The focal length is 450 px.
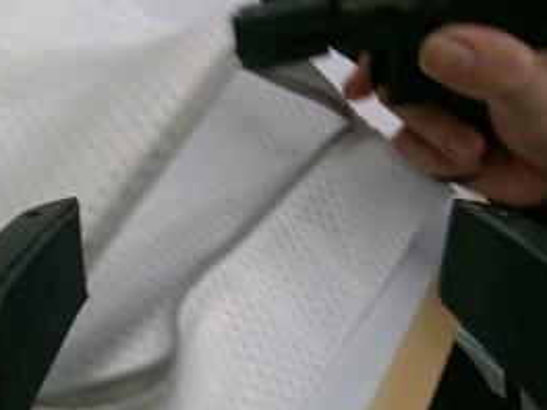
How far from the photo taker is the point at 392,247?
0.280 m

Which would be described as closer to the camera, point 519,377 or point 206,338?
point 519,377

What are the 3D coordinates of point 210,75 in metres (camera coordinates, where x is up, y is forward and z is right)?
(0.058, 0.202, -0.029)

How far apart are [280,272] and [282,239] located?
2.2cm

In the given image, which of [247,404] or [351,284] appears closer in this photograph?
[247,404]

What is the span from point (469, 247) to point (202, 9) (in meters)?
0.355

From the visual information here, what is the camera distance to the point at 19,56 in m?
0.249

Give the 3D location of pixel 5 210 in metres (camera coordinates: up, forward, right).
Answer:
(-0.002, 0.179, -0.115)

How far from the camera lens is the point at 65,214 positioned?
90 millimetres

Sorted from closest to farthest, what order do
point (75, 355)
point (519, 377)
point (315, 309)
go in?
point (519, 377) → point (75, 355) → point (315, 309)

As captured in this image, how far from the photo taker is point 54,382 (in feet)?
0.485

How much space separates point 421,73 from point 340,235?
0.098m

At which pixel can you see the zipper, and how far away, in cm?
(131, 371), 16.3 cm

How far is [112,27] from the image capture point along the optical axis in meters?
0.311

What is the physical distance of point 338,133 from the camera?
32.7cm

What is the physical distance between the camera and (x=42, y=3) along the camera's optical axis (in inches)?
11.62

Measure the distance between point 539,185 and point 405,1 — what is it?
0.124 metres

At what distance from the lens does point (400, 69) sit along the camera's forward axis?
0.677ft
